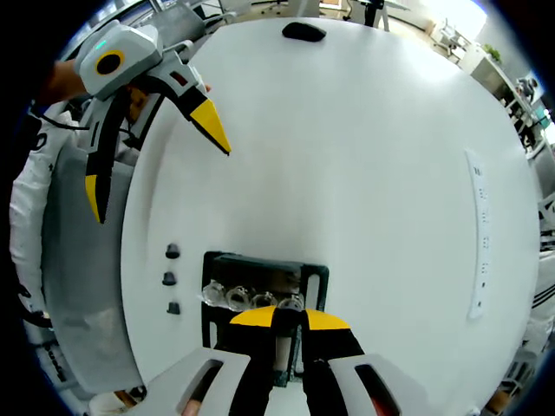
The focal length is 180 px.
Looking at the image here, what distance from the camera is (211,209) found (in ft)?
0.66

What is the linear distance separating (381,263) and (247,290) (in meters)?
0.14

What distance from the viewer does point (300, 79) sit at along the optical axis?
0.22m

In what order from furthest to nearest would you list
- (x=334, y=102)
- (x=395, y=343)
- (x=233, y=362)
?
(x=334, y=102), (x=395, y=343), (x=233, y=362)

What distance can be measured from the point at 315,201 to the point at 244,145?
111 millimetres

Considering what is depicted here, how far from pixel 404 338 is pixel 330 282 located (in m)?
0.14

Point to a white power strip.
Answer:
(479, 235)

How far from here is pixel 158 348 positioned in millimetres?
178

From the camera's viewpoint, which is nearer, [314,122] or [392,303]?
[392,303]

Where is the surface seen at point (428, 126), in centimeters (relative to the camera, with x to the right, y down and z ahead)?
(23.0, -15.3, 20.1)

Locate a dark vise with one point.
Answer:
(261, 261)

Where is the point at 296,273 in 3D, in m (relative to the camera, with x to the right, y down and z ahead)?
(0.008, 0.042, 0.144)

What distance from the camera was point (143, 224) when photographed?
0.20m

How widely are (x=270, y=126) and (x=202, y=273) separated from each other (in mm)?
197

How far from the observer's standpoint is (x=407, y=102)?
0.683ft

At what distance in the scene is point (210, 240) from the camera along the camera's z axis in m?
0.20

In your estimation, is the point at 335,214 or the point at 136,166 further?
the point at 136,166

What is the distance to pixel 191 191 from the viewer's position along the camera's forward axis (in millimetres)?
205

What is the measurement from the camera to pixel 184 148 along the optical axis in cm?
21.6
